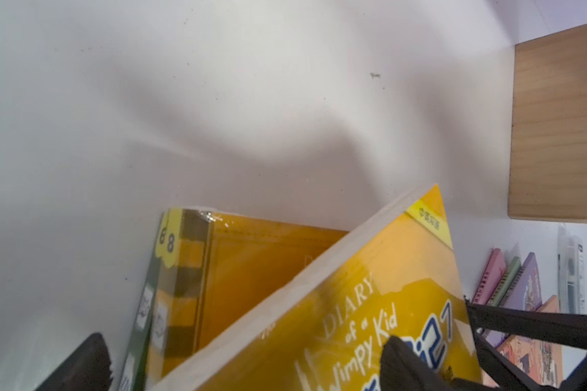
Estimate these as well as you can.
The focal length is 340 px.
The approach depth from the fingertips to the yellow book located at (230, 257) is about 3 cm.
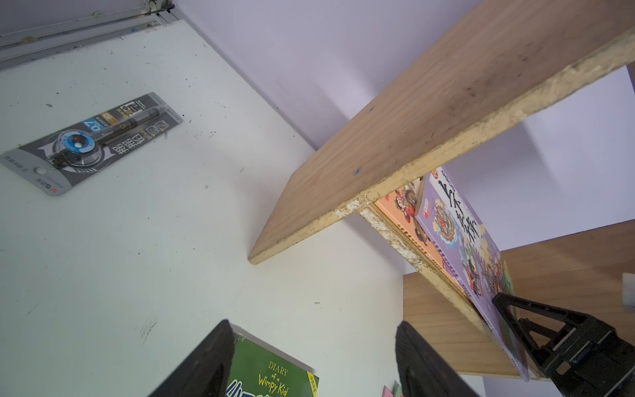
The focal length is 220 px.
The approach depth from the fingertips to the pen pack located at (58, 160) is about 17 cm.
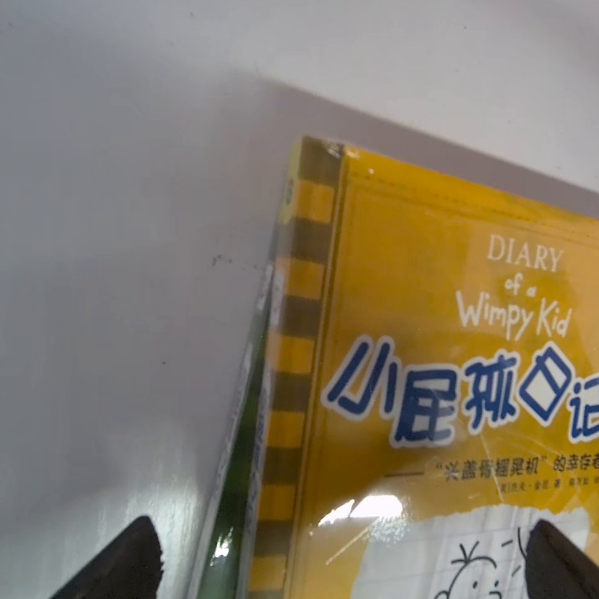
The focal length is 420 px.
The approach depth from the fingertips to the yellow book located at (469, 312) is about 4 cm.
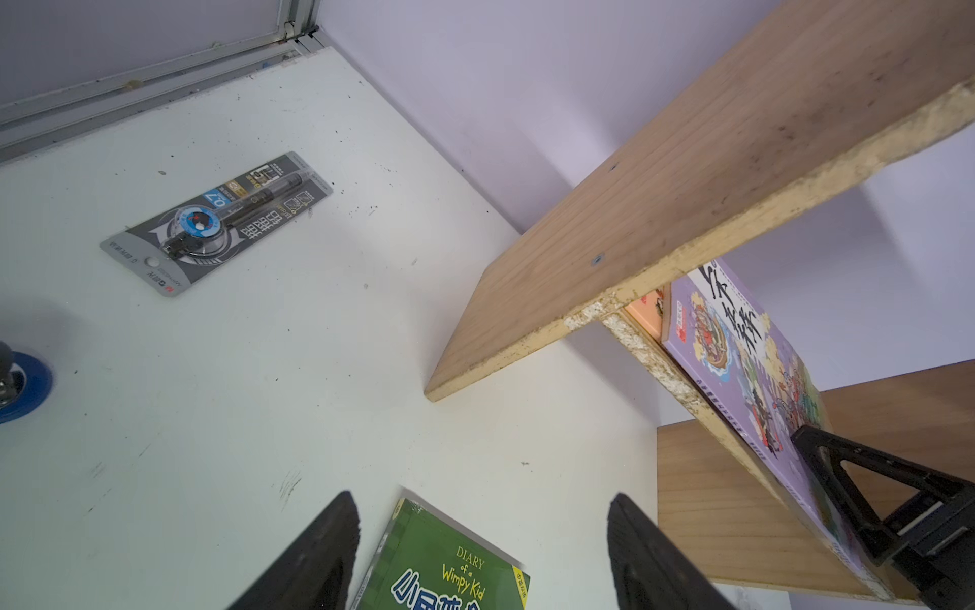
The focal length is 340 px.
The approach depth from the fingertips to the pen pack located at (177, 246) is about 20 cm.
